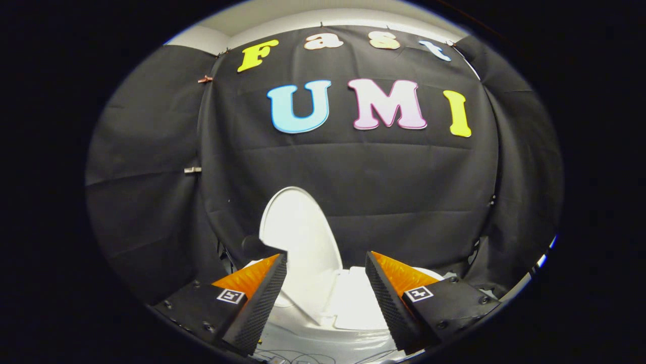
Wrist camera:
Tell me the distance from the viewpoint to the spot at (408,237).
approximately 77.3 cm
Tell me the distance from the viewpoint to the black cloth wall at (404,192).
approximately 73.2 cm
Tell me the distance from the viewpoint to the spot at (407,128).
approximately 66.8 cm
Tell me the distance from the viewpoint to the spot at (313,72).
approximately 65.9 cm
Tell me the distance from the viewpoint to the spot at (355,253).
approximately 81.8 cm
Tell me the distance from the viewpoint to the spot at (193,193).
approximately 76.4 cm
